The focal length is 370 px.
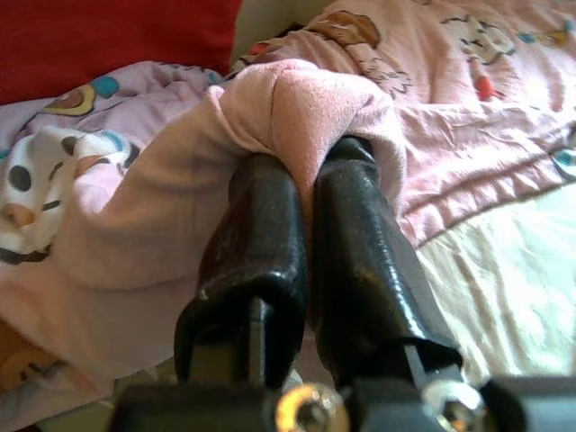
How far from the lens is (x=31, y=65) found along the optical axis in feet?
1.364

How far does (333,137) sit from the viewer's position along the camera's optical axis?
78mm

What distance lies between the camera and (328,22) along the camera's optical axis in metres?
0.786

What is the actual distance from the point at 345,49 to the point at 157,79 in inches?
14.13

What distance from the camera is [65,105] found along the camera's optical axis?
0.442 metres

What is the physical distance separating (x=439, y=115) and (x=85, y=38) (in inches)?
19.07

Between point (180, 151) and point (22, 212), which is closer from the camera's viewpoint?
point (180, 151)

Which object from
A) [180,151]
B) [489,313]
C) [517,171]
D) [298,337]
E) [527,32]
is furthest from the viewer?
[527,32]

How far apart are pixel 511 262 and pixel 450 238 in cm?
8.0

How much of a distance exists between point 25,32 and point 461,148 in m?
0.556

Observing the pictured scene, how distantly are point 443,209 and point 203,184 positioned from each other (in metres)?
0.441

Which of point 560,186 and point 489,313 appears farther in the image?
point 560,186

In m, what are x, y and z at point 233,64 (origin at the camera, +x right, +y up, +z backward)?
(-0.114, 0.319, -0.770)

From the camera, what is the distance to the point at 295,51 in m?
0.692

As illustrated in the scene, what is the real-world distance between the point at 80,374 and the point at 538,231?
56.2cm

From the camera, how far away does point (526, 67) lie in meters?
0.726

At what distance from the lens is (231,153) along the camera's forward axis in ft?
0.295

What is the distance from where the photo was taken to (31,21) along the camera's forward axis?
38.0 cm

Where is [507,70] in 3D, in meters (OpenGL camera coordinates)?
(0.426, 0.274, -0.686)

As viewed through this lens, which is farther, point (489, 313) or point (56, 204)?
point (489, 313)

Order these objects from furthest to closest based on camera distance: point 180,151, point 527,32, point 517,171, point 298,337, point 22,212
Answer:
point 527,32, point 517,171, point 22,212, point 180,151, point 298,337

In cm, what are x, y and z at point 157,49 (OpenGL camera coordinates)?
(-20.0, 25.5, -55.6)

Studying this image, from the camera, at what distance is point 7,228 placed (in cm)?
28.9
